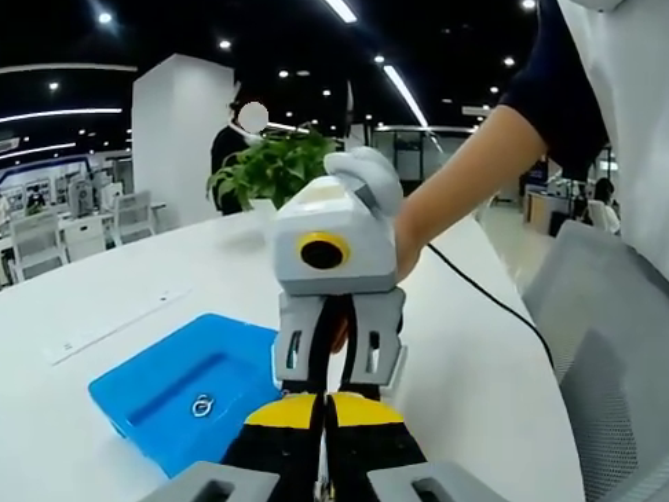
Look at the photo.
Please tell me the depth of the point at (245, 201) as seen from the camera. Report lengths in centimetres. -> approx. 78.6 cm
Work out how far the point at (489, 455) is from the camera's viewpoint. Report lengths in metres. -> approx. 0.162 m
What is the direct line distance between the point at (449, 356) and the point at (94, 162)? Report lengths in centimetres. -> approx. 617.1 cm
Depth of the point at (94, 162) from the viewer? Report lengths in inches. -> approx. 154.0 in
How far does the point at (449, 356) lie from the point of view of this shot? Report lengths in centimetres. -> approx. 30.2 cm
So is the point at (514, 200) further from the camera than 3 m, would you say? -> yes
